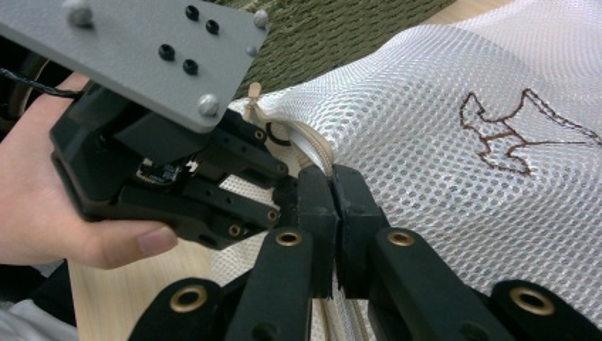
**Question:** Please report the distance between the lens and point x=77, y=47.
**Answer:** It's about 72 mm away.

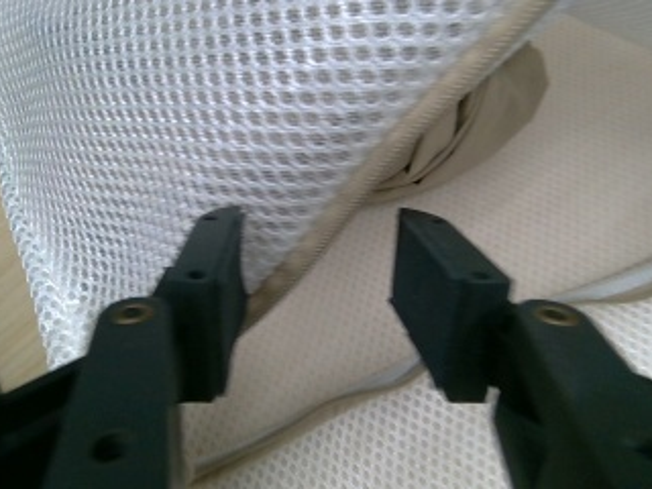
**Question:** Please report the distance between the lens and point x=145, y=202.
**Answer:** It's about 137 mm away.

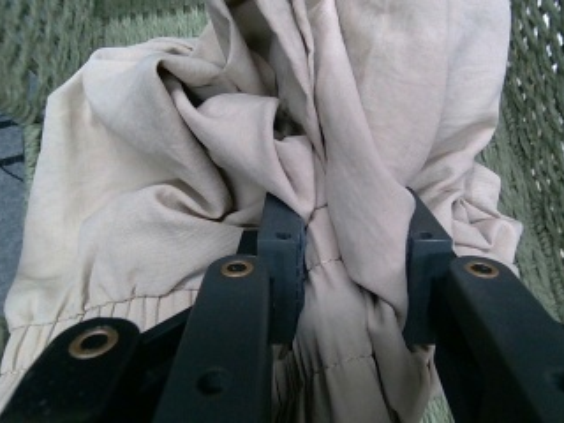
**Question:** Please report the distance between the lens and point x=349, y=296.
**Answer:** It's about 89 mm away.

